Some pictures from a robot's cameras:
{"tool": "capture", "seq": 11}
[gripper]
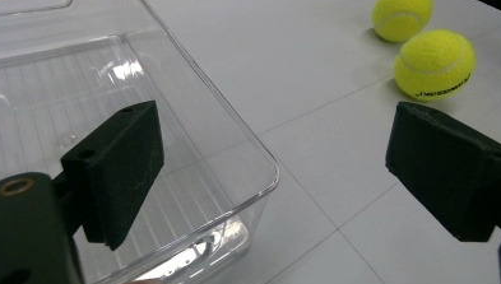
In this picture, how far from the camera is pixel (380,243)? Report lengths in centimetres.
17.7 centimetres
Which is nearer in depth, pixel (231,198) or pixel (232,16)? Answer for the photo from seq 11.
pixel (231,198)
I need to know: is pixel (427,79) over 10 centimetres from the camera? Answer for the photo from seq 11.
yes
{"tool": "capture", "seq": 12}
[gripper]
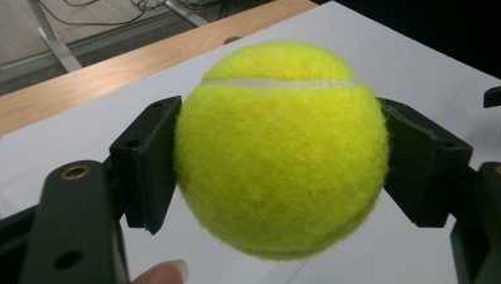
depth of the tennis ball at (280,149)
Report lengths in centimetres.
7.3 centimetres
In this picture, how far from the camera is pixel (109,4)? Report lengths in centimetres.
194.3 centimetres
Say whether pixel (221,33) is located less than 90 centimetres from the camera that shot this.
yes
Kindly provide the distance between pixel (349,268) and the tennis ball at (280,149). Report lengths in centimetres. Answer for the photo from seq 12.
20.4 centimetres
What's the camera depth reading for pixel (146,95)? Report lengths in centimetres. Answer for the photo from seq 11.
23.6 centimetres
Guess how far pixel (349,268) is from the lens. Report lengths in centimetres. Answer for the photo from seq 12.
23.0 centimetres
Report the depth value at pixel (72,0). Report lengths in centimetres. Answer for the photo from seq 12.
192.5 centimetres
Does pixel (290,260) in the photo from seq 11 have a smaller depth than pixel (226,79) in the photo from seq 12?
no
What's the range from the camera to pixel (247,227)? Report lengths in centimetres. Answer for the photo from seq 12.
7.8 centimetres
